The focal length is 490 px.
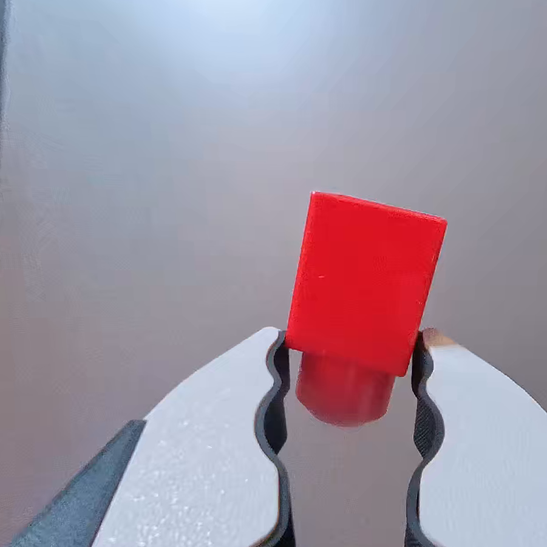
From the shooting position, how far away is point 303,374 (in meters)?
0.12

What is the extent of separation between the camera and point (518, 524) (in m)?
0.06

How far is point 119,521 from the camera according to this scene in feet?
0.24

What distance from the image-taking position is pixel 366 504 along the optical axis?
241mm

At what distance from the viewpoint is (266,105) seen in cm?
28.8
